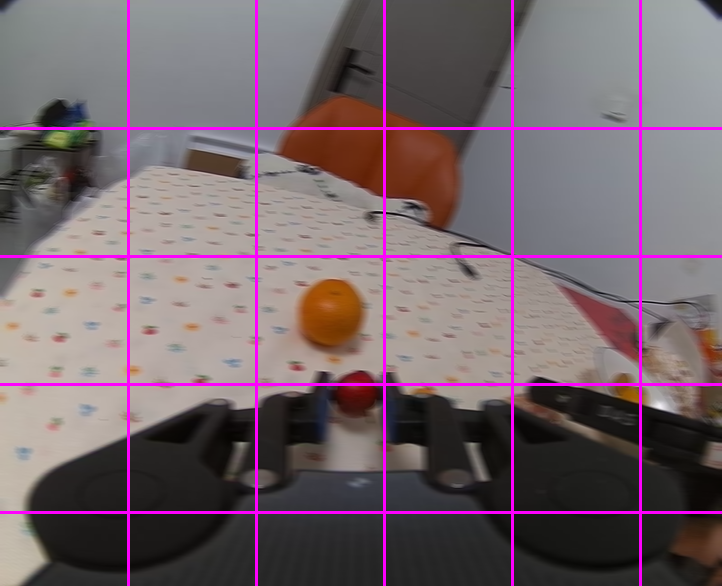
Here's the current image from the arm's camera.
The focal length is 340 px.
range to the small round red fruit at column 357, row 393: 13.8 cm
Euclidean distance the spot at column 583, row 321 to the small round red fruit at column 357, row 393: 51.2 cm
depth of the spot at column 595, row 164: 92.5 cm
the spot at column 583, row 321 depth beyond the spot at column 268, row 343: 28.2 cm
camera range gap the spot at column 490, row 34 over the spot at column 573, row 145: 25.4 cm
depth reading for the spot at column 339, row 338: 20.3 cm
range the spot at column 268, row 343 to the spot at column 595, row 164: 128.3 cm
